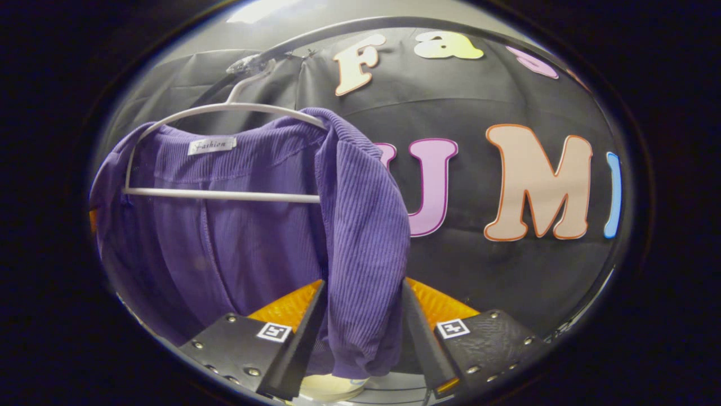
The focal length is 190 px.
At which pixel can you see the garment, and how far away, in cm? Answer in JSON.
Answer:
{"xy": [236, 225], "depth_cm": 13.3}

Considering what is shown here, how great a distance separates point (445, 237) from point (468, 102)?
0.403 m

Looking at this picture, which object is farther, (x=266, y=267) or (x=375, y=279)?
(x=266, y=267)

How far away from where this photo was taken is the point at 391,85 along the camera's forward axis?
447mm

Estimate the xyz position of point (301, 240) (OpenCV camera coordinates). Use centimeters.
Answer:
(-5.4, 3.3, 15.3)

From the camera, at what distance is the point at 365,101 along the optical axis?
510 mm

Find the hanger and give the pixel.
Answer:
(226, 194)

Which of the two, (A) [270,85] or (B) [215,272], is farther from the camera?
(A) [270,85]

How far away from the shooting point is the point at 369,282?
115mm

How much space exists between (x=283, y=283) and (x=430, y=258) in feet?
1.362

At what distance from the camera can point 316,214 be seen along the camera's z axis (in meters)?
0.160

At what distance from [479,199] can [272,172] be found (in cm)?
40.7

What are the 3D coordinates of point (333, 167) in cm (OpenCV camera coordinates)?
(-2.3, -3.7, 14.1)

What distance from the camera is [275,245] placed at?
0.153 meters

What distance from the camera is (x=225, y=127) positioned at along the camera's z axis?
497 mm

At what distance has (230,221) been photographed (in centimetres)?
13.0

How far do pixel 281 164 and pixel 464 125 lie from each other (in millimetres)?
414

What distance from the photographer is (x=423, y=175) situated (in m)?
0.428

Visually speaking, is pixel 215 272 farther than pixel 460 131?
No
